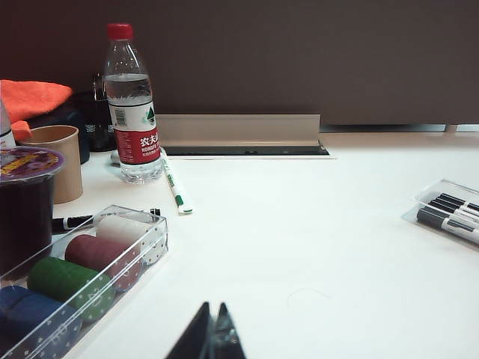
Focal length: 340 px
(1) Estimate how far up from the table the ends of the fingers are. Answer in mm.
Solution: The tips are 163 mm up.
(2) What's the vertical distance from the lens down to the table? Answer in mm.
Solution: The camera is at 239 mm.
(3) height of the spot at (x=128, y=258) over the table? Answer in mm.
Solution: It's 31 mm up.
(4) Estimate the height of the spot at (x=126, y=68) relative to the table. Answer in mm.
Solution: Its height is 172 mm.
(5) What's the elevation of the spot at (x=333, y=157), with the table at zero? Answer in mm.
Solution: It's 0 mm up.
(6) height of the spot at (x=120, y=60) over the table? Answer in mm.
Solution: It's 181 mm up.
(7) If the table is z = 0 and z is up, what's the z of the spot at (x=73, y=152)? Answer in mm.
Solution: Its height is 68 mm.
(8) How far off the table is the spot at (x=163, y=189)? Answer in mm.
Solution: It's 0 mm up.
